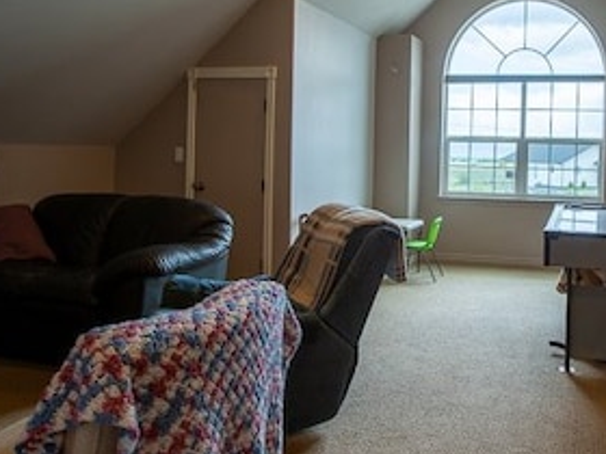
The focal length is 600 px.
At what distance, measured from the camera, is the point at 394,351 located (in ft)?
12.4

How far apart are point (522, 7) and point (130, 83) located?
408cm

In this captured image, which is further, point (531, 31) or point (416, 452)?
point (531, 31)

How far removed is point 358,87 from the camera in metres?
6.08

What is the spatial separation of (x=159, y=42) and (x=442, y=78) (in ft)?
10.3

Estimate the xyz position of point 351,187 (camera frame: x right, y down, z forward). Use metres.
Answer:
(0.52, -0.41, 6.09)

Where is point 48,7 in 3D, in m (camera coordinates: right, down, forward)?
(-1.45, -1.33, 3.95)

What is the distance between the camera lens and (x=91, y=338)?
1.26m

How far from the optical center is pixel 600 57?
5.75m

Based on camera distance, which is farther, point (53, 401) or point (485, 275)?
point (485, 275)

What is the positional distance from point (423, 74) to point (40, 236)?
407cm

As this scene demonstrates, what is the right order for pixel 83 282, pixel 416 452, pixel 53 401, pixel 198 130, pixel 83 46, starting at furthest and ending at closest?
pixel 198 130, pixel 83 46, pixel 83 282, pixel 416 452, pixel 53 401

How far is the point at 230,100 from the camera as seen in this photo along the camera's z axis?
17.0 ft

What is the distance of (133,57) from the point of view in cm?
482

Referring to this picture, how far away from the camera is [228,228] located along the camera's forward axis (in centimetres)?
413

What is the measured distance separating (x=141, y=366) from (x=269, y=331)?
464 mm

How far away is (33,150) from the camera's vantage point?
5.35 m

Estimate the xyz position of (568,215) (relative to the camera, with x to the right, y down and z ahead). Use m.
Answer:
(1.86, -0.07, 3.94)

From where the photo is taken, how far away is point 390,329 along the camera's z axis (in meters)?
4.22

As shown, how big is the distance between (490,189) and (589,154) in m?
1.17

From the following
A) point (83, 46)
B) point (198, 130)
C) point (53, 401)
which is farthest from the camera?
point (198, 130)

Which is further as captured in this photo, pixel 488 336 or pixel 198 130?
pixel 198 130

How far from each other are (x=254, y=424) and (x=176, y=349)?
1.25 feet
